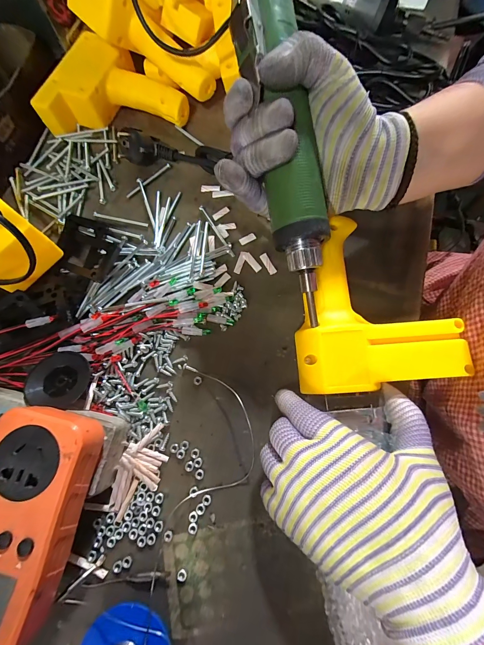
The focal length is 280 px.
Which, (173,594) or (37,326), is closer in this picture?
(173,594)

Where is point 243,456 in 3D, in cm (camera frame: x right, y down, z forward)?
(0.1, 11.1, 22.9)

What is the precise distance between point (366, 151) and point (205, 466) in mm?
264

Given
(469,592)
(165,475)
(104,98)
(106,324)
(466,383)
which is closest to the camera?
(469,592)

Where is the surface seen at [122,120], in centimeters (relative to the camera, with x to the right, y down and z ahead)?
(-15.1, -25.6, 35.0)

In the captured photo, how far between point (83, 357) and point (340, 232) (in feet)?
0.805

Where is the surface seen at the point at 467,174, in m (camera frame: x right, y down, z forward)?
(0.183, -0.121, 0.226)

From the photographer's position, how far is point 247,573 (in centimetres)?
20.4

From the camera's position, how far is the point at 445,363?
0.196m

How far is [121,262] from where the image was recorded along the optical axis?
0.933ft

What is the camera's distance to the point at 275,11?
18.2 cm

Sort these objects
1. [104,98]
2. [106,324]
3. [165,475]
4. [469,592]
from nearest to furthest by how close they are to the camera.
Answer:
[469,592] < [165,475] < [106,324] < [104,98]

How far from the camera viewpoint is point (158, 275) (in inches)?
10.83

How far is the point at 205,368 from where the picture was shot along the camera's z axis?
0.250 metres

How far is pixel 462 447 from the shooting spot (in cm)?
19.6

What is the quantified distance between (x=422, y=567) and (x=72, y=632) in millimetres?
242

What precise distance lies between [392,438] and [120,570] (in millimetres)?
221

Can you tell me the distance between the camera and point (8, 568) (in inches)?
6.10

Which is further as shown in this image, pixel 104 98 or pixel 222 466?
pixel 104 98

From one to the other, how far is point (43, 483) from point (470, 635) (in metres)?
0.238

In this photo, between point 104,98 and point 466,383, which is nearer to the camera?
point 466,383

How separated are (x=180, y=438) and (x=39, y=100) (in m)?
0.391

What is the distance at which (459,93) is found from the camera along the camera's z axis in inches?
7.89
